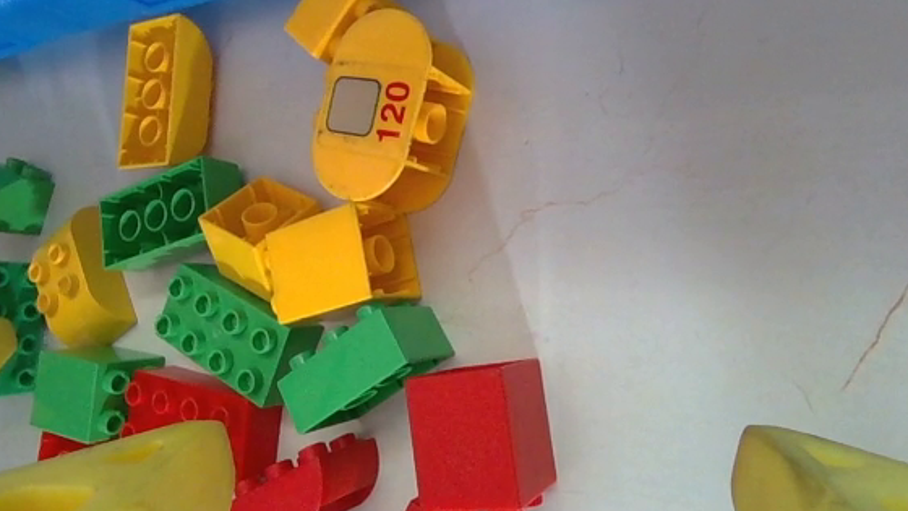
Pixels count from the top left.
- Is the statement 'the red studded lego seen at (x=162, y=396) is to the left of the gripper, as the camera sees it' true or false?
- true
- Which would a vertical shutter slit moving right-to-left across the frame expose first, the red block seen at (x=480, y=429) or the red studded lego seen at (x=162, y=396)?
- the red block
